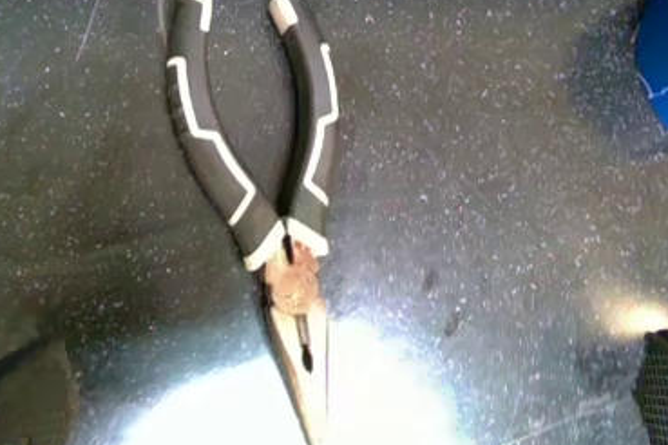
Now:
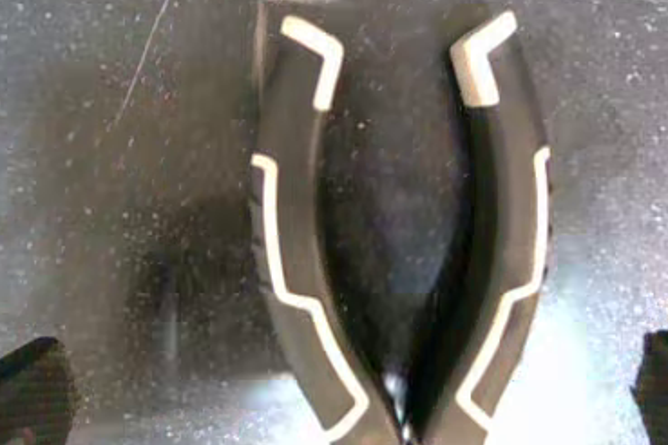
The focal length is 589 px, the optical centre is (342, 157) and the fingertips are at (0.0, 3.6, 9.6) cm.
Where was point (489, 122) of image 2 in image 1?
[295, 34]
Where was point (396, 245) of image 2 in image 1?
[256, 118]
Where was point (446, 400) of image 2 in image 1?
[298, 187]
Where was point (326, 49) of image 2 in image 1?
out of view
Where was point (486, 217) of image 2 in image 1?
[302, 88]
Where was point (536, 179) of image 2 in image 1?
[324, 60]
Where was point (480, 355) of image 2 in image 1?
[312, 156]
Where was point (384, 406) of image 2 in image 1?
[264, 197]
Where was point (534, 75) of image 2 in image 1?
[316, 18]
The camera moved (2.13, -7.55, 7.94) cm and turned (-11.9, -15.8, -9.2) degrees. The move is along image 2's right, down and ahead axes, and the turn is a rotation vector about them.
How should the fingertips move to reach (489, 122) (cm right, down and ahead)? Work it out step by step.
Same point in image 1: (295, 34)
Lens distortion: small
Without the rotation = (295, 34) rotated by (11.9, 15.8, 9.2) degrees = (494, -99)
Disparity in y = -99 - 122 = -221 px
Pixels from centre = -99 - 157 = -256 px
Depth = (focal length * move down - pixels from centre * move ahead) / disparity = (589 * (-7.55) - (-256) * 7.94) / (-221) = (-4446.95 - (-2032.64)) / (-221) = -2414.31 / (-221) = 10.9 cm
Right of the camera = (x - centre x) * depth / focal length = (489 - 342) * 10.9 / 589 = 2.7 cm
Down from the camera = (y - centre y) * depth / focal length = (122 - 157) * 10.9 / 589 = -0.6 cm
Offset = (right, down, depth) - fingertips = (2.7, -0.6, 10.9) - (0.0, 3.6, 9.6) = (2.7, -4.2, 1.3) cm
Is that point where the fingertips would close? no
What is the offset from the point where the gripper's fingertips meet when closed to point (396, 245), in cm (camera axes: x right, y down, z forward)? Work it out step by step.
Same point in image 1: (256, 118)
Lens distortion: small
Without the rotation = (256, 118) rotated by (11.9, 15.8, 9.2) degrees = (437, -9)
Disparity in y = -9 - 245 = -254 px
Pixels from centre = -9 - 157 = -166 px
Depth = (focal length * move down - pixels from centre * move ahead) / disparity = (589 * (-7.55) - (-166) * 7.94) / (-254) = (-4446.95 - (-1318.04)) / (-254) = -3128.91 / (-254) = 12.3 cm
Right of the camera = (x - centre x) * depth / focal length = (396 - 342) * 12.3 / 589 = 1.1 cm
Down from the camera = (y - centre y) * depth / focal length = (245 - 157) * 12.3 / 589 = 1.8 cm
Offset = (right, down, depth) - fingertips = (1.1, 1.8, 12.3) - (0.0, 3.6, 9.6) = (1.1, -1.8, 2.7) cm
Is that point where the fingertips would close? no
